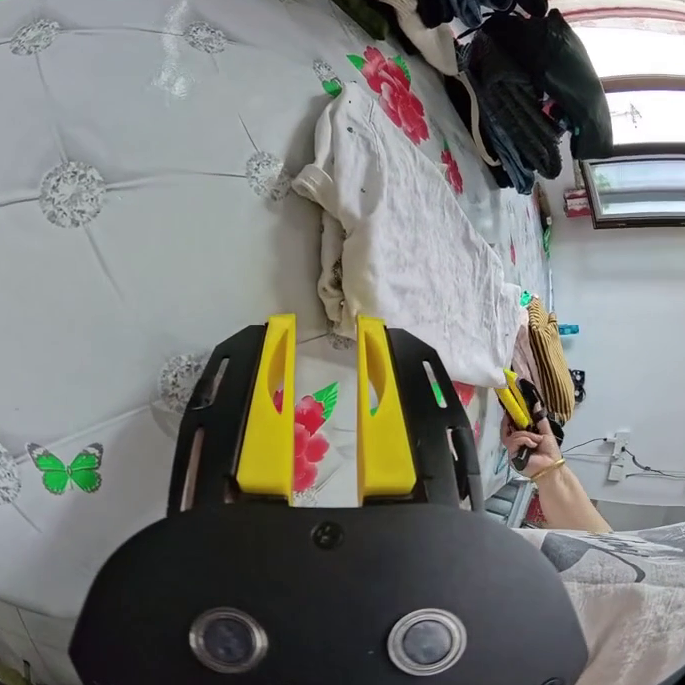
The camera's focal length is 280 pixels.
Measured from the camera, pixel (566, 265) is 200.5 cm away.
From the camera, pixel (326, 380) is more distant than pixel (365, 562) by 19.9 cm.
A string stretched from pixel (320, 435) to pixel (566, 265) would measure 279.3 cm.
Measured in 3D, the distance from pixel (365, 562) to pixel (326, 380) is 20.0 cm.
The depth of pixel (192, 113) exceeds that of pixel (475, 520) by 8.4 cm.
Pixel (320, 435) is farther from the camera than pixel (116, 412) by 11.5 cm.
